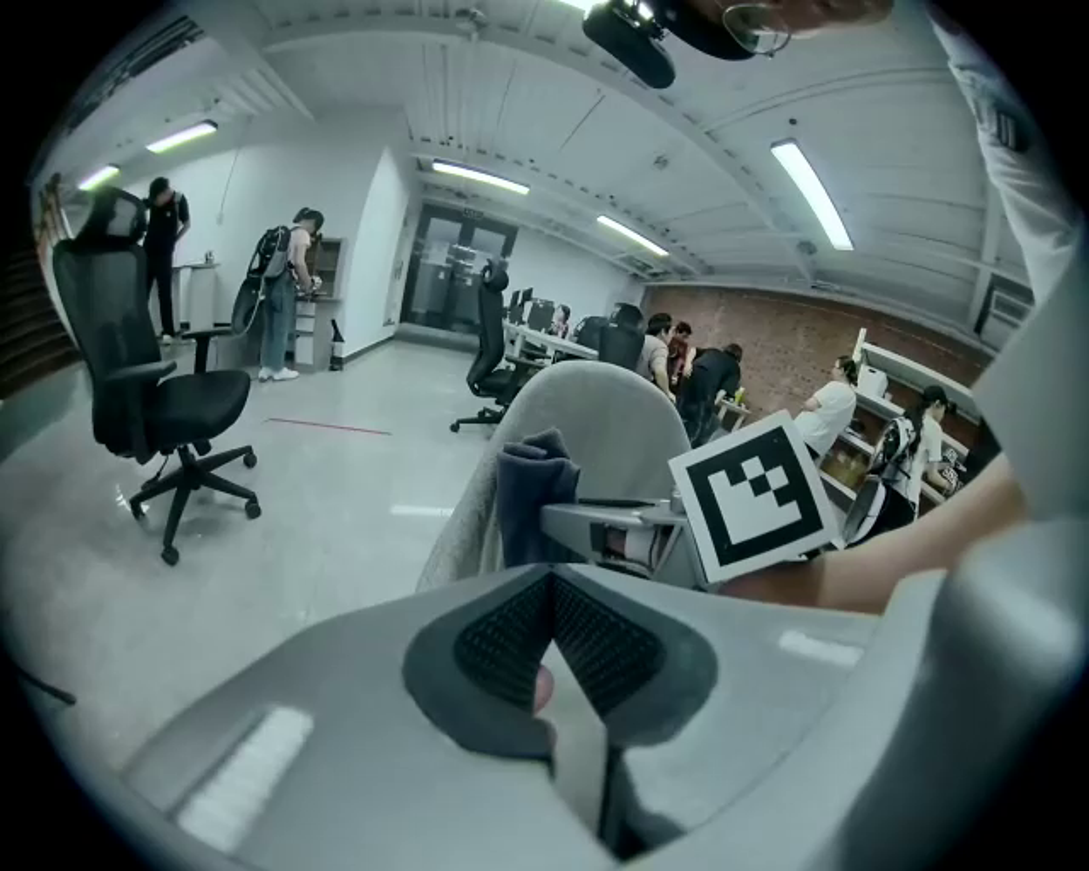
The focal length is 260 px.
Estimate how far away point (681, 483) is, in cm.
11.5
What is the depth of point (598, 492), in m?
0.358
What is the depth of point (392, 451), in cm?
130.4
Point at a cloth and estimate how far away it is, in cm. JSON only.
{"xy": [531, 495], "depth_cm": 20.7}
